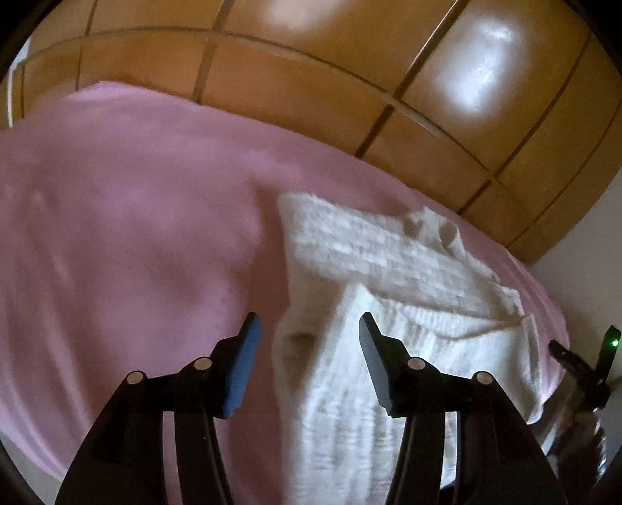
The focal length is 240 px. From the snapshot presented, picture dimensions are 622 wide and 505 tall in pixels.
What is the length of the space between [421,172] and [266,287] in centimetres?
53.8

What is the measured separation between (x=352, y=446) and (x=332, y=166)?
15.29 inches

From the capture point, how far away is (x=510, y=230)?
0.698m

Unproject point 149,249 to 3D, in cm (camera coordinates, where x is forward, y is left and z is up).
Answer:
(15.5, 12.3, 0.6)

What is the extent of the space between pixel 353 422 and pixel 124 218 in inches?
9.48

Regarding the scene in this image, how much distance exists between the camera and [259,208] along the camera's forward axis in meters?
0.237

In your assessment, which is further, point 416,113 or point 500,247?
point 500,247

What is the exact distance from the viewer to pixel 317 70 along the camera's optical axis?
1.168ft

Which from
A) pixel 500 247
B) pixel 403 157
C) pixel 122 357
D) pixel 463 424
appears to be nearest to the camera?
pixel 463 424

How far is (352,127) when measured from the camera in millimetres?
459

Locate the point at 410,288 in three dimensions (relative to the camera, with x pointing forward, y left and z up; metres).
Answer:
(0.228, -0.102, -0.032)

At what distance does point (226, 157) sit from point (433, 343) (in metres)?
0.316

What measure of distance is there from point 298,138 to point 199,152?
0.219 meters

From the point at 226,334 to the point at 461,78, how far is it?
61.0cm

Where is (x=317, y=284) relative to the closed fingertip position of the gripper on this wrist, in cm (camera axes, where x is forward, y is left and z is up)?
(6.0, -0.6, 1.3)

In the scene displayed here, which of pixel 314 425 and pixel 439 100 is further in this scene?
pixel 439 100

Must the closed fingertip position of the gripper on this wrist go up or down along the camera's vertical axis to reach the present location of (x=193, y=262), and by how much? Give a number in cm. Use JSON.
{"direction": "up", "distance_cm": 3.1}

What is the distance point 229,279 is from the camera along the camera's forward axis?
0.173m

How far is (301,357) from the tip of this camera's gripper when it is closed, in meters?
0.044

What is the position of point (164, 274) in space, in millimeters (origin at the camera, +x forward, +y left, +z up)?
(151, 105, -12)

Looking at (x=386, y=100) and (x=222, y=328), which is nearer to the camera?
(x=222, y=328)

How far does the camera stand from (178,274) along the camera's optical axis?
0.511 ft

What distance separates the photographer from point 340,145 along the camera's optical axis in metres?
0.493

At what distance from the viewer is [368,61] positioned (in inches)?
13.21

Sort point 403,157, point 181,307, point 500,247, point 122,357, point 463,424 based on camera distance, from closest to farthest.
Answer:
point 463,424, point 122,357, point 181,307, point 403,157, point 500,247

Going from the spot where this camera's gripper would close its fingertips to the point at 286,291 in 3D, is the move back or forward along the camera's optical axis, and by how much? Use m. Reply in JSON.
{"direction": "forward", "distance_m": 0.059}

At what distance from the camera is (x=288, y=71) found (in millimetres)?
357
